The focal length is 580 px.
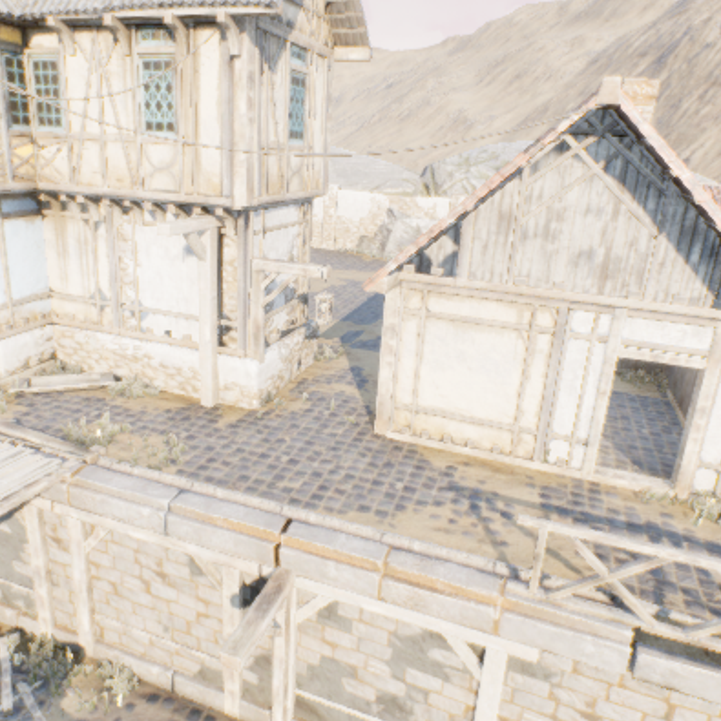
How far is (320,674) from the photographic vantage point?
332 inches

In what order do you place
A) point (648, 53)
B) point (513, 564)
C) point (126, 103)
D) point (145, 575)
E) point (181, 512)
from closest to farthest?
point (513, 564)
point (181, 512)
point (145, 575)
point (126, 103)
point (648, 53)

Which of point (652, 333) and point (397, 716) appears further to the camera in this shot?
point (652, 333)

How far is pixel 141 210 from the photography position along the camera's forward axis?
1115 centimetres

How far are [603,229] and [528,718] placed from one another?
6622mm

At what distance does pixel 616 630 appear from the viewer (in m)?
6.78

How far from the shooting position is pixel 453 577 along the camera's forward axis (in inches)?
289

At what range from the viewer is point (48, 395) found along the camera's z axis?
38.1ft

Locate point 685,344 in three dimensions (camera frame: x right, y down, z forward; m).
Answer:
(4.82, -0.27, 8.96)

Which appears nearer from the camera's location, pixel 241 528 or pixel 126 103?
pixel 241 528

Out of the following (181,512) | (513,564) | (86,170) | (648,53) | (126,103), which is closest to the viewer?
(513,564)

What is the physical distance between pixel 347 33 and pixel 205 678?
12703 mm

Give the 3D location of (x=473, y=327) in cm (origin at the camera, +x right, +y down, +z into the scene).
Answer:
(186, -57, 984)

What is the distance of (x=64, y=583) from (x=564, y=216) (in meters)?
9.90

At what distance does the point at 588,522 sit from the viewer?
889 centimetres

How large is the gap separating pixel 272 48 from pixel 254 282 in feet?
13.6

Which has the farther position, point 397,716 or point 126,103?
point 126,103

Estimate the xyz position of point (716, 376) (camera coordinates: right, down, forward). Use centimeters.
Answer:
(523, 22, 893)

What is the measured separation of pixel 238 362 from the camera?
1144 centimetres

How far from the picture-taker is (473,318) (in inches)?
384

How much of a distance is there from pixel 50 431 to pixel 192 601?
4.07 meters

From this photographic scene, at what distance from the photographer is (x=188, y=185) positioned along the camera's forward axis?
10103 millimetres

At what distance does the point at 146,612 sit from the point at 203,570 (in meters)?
1.63
